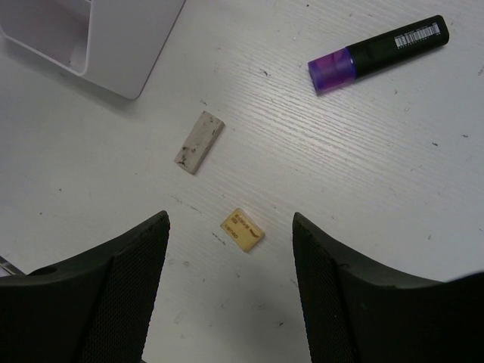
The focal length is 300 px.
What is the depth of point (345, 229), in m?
0.25
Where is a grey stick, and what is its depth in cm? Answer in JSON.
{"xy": [199, 141], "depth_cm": 26.4}
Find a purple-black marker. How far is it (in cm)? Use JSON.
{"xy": [378, 53], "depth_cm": 23.0}
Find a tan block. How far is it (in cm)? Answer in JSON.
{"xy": [242, 229], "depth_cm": 25.3}
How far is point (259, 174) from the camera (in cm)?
26.3
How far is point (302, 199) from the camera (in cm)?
25.5
